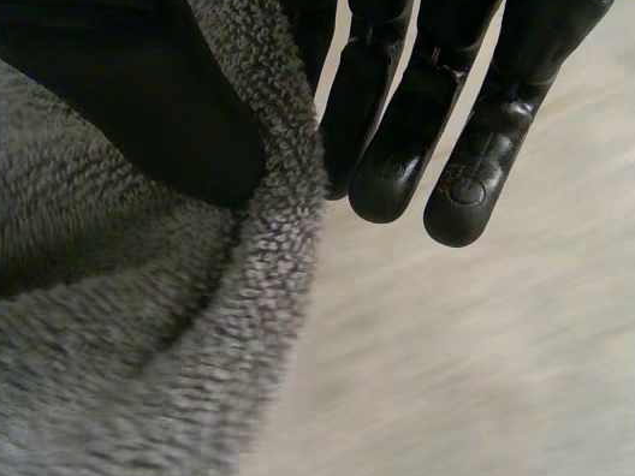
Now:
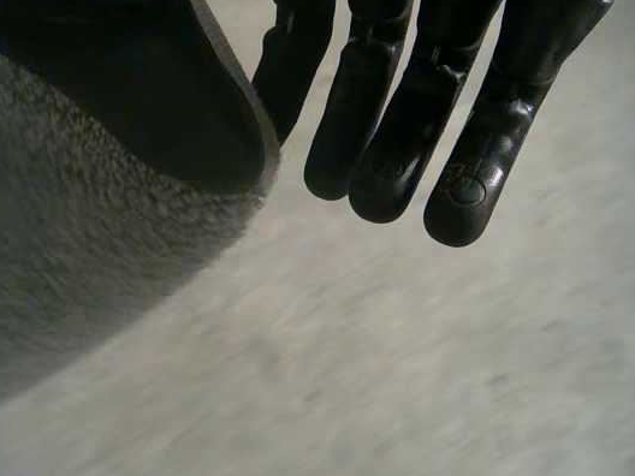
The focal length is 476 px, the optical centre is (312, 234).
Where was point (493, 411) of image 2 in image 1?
out of view
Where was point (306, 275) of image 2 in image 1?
[544, 318]
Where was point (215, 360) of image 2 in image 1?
[468, 407]
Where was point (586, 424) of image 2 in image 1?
out of view
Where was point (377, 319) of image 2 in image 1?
[628, 360]
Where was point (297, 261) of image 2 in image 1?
[533, 303]
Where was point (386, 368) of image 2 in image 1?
out of view
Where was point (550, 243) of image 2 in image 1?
out of view
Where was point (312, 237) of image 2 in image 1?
[544, 278]
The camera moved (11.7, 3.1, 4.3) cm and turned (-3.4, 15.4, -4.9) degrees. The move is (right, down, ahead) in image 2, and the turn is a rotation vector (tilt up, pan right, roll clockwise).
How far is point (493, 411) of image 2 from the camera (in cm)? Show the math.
In image 1: out of view, so can't triangulate
Estimated depth ≈ 61.9 cm
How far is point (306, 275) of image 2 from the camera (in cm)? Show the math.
In image 1: (544, 318)
Lens distortion: small
With the camera's turn undone = (544, 318) rotated by (3.4, -15.4, 4.9) degrees = (394, 296)
Disparity in x = 394 − 306 = 88 px
Pixels from centre = 394 − 312 = 82 px
Depth = (focal length × move right − pixels from centre × move ahead) / disparity = (476 × 11.7 − 82 × 4.3) / 88 = (5569.2 − 352.6) / 88 = 5216.6 / 88 = 59.3 cm
